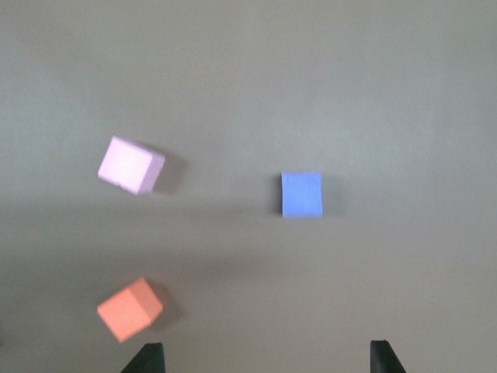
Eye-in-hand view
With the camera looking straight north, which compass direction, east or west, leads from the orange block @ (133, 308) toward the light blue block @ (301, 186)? east
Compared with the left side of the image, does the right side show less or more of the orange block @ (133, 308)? less
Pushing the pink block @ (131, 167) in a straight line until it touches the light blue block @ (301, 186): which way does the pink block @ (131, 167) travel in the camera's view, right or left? right
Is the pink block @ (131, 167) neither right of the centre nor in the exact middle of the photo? yes
